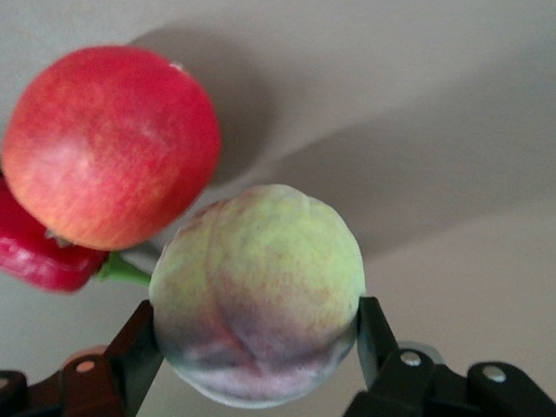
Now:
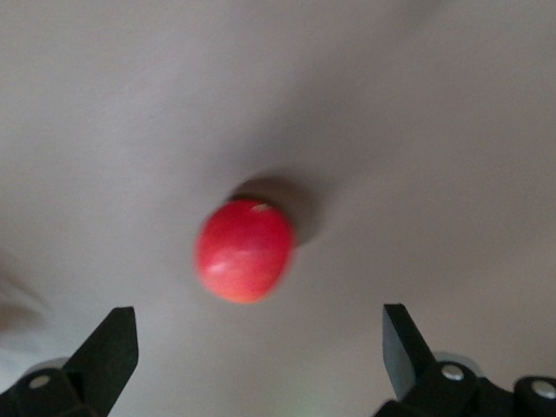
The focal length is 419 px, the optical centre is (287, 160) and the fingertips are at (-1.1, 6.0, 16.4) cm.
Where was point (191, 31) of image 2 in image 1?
out of view
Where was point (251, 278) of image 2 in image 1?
[127, 182]
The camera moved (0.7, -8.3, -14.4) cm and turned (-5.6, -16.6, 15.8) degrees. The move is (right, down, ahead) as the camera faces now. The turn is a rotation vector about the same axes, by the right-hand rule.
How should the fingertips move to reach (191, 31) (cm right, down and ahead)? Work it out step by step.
Match in image 1: out of view, so can't triangulate
Depth ≈ 27.9 cm
Right of the camera = (x − centre x) × depth / focal length = (191 − 287) × 27.9 / 419 = -6.4 cm
Down from the camera = (y − centre y) × depth / focal length = (31 − 160) × 27.9 / 419 = -8.6 cm
From the fingertips = (right, down, depth) − fingertips = (-6.4, -8.6, 27.9) − (-1.1, 6.0, 16.4) = (-5.3, -14.6, 11.5) cm
If I closed now, would that point be between the fingertips? no
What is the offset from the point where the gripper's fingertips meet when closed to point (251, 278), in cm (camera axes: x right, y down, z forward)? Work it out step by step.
Match in image 1: (127, 182)
Lens distortion: small
Without the rotation = (127, 182) rotated by (5.6, 16.6, -15.8) degrees = (260, 165)
Disparity in y = 165 − 278 = -113 px
Pixels from centre = 165 − 160 = 5 px
Depth = (focal length × move down − pixels from centre × move ahead) / disparity = (419 × (-8.3) − 5 × (-14.4)) / (-113) = (-3477.7 − (-72)) / (-113) = -3405.7 / (-113) = 30.1 cm
Right of the camera = (x − centre x) × depth / focal length = (251 − 287) × 30.1 / 419 = -2.6 cm
Down from the camera = (y − centre y) × depth / focal length = (278 − 160) × 30.1 / 419 = 8.5 cm
From the fingertips = (right, down, depth) − fingertips = (-2.6, 8.5, 30.1) − (-1.1, 6.0, 16.4) = (-1.5, 2.5, 13.7) cm
If I closed now, would that point be between the fingertips? no
